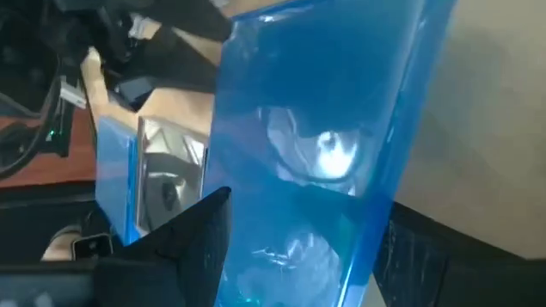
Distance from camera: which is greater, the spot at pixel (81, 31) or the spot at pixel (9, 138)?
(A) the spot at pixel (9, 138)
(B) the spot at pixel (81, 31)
A

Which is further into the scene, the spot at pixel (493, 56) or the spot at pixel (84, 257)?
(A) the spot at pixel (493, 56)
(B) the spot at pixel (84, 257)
B

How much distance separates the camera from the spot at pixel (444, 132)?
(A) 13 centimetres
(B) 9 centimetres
B

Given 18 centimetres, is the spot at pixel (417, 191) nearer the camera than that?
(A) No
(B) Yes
B

